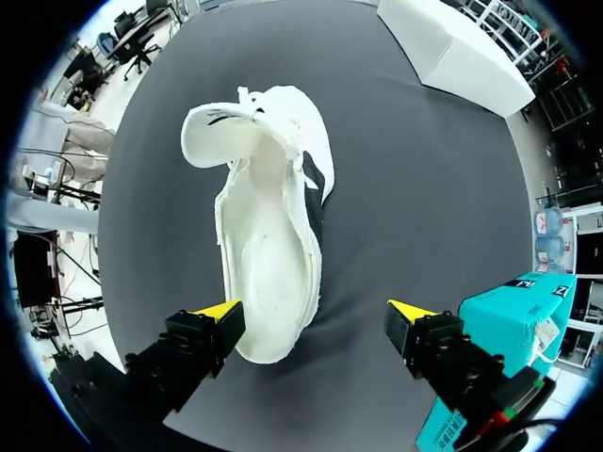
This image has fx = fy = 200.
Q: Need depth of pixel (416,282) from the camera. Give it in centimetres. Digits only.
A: 24
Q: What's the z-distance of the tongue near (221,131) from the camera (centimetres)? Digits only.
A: 10
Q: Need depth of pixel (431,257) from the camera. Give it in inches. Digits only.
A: 9
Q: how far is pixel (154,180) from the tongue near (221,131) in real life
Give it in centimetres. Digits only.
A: 24
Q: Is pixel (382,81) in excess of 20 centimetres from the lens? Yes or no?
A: Yes
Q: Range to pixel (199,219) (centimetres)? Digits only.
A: 23
